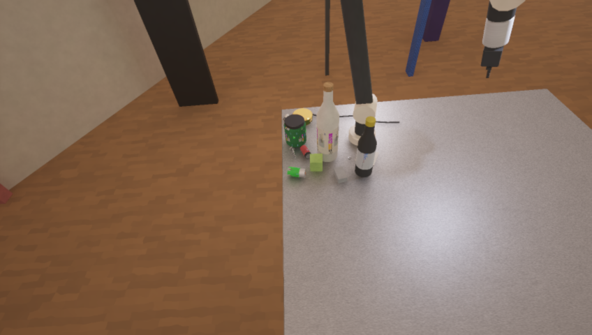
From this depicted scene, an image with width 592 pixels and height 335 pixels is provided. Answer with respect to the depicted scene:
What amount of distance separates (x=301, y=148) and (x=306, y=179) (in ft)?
0.455

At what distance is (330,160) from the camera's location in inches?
43.30

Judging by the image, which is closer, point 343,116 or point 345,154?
point 345,154

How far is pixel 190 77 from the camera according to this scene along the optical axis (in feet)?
8.678

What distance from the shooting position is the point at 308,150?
1122 mm

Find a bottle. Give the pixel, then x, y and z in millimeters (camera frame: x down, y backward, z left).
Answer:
(327, 125), at (-136, -977, -104)

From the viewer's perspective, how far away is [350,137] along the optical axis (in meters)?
1.153

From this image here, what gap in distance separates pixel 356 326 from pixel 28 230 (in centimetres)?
232.1

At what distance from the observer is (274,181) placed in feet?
7.068

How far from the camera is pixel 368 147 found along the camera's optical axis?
3.077ft

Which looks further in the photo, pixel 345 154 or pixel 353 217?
pixel 345 154

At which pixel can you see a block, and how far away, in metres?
(315, 162), 1.044 metres

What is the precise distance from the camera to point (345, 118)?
4.150 ft

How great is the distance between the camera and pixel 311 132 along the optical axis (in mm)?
1222

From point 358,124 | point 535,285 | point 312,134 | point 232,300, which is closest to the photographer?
point 535,285

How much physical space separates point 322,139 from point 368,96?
0.214 m

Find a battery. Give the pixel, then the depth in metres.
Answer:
(297, 172), 1.040 metres

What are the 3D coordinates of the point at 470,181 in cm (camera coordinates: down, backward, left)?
(4.6, -100.0, -58.3)

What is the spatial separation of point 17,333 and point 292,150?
5.823 feet

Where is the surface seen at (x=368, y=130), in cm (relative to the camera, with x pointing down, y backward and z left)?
(-11.1, -90.7, -21.9)
